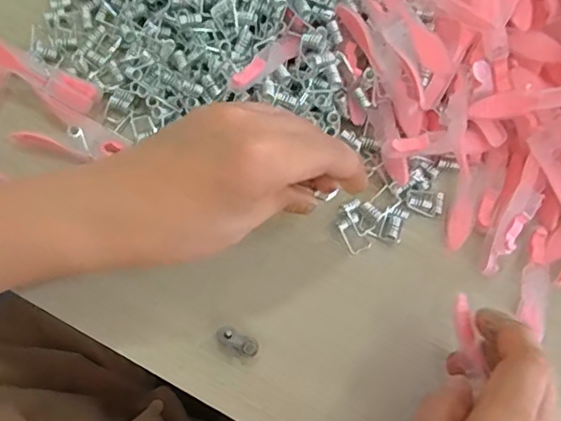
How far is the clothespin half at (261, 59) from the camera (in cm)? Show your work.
Opposite edges: (230, 87), (300, 39)
True size: about 5.0 cm
Size in pixels = sqrt((300 - 230)^2 + (87 - 39)^2) = 85 px
Focal length: about 540 px
Depth = focal length * true size / size in pixels = 540 * 5.0 / 85 = 31.8 cm
